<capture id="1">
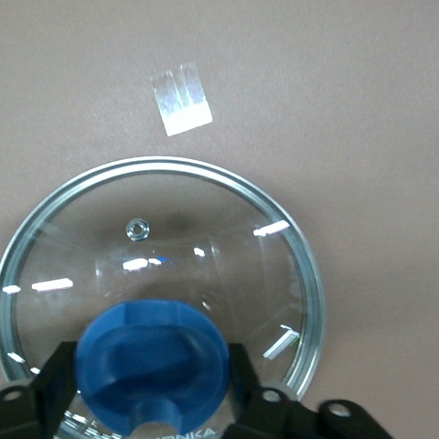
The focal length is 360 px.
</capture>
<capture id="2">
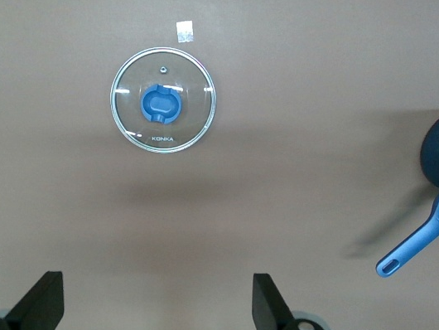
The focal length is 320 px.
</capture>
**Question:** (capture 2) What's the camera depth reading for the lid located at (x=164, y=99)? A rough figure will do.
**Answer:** Estimated at 48 cm.

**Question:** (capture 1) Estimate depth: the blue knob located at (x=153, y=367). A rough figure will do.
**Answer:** Maybe 14 cm.

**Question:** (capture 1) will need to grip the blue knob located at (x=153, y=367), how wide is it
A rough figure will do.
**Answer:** Something like 6 cm.

